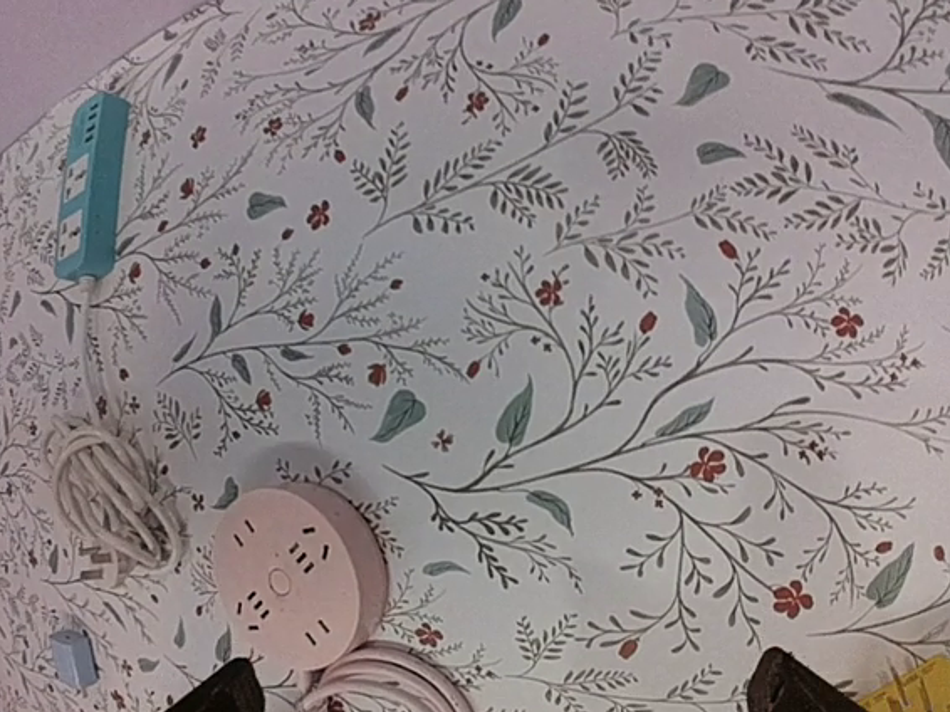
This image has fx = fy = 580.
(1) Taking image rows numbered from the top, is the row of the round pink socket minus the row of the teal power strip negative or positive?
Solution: positive
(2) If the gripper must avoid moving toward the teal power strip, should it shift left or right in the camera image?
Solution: right
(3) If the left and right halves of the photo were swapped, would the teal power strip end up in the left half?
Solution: no
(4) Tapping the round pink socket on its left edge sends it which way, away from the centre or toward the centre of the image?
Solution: toward the centre
